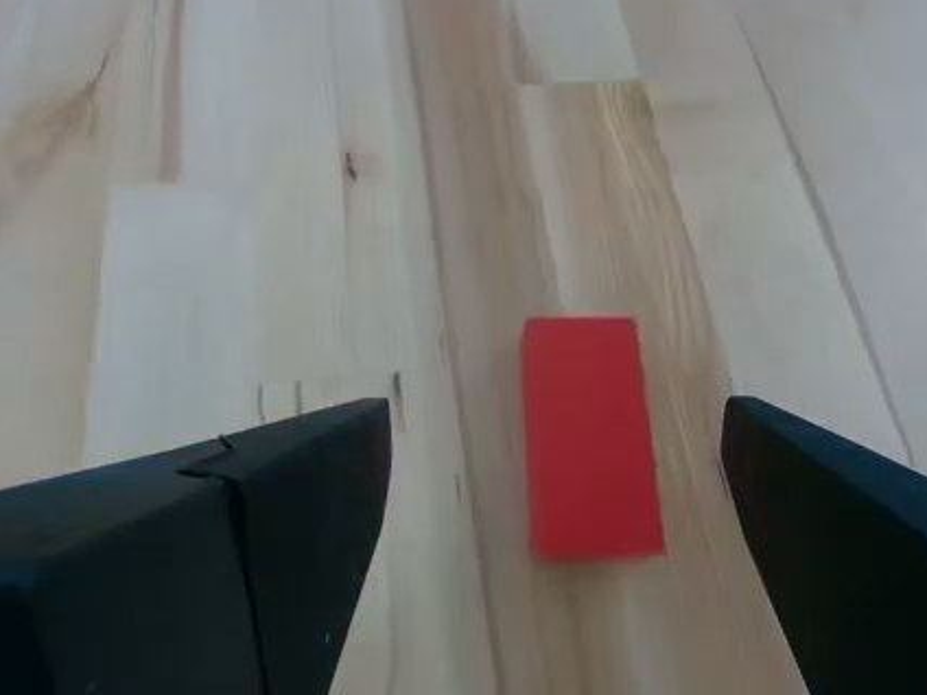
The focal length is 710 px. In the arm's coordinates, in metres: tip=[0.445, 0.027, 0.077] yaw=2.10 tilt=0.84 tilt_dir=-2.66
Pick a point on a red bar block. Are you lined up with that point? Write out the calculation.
Red bar block: pixel (591, 468)
Spot straight below the gripper: (519, 529)
Error right in the picture ≈ 0.017 m
Error up in the picture ≈ 0.012 m
Picture right, in the arm's axes = (cos(yaw), sin(yaw)) = (cos(2.10), sin(2.10)) = (-0.505, 0.863)
Picture up, in the arm's axes = (-sin(yaw), cos(yaw)) = (-0.863, -0.505)
Move = error right × picture right + error up × picture up = 0.017 × (-0.505, 0.863) + 0.012 × (-0.863, -0.505) = (-0.019, 0.009) m
New position = tip + move = (0.445, 0.027) + (-0.019, 0.009) = (0.426, 0.036) m
Distance to move = √((-0.019)² + 0.009²) = 0.021 m
Lined up (within 0.02 m)? 0.021 ≥ 0.02, so no
